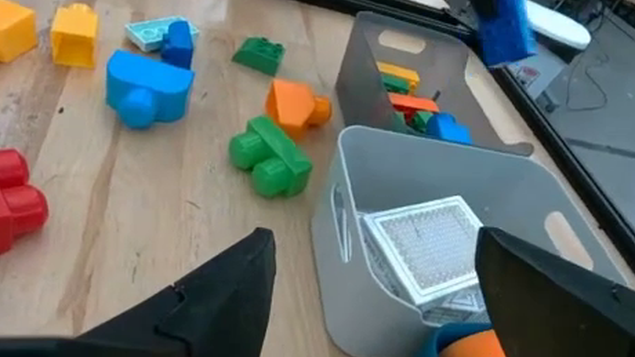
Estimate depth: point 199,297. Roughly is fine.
7 centimeters
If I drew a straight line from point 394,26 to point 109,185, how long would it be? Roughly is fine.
32 centimeters
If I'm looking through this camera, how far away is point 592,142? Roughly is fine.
257 centimeters
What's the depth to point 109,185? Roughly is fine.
31 centimeters
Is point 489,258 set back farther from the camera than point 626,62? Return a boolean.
False
